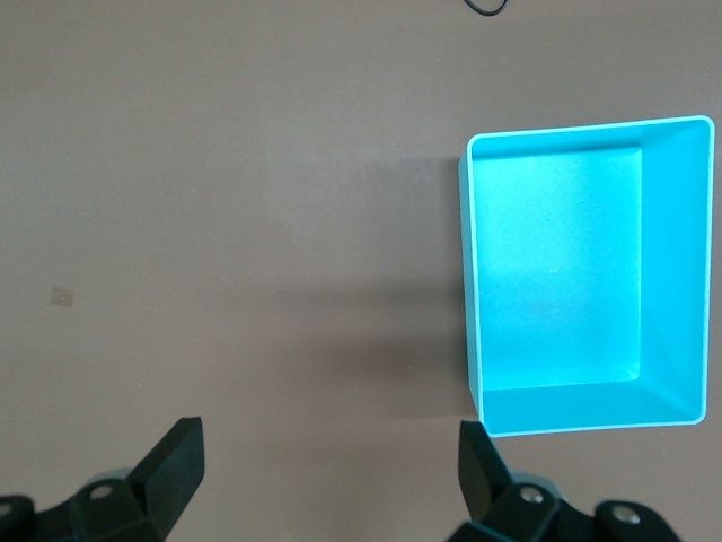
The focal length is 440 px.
The box at (580, 278) closer than 74 cm to the lens?
yes
The point at (298, 75) closer than 40 cm to the lens?
no
The point at (245, 504) closer than 90 cm to the lens?
yes
The point at (262, 280) closer than 83 cm to the lens?
yes
The point at (204, 41) closer than 30 cm to the lens?
no
The point at (514, 253) closer than 20 cm to the lens?
no
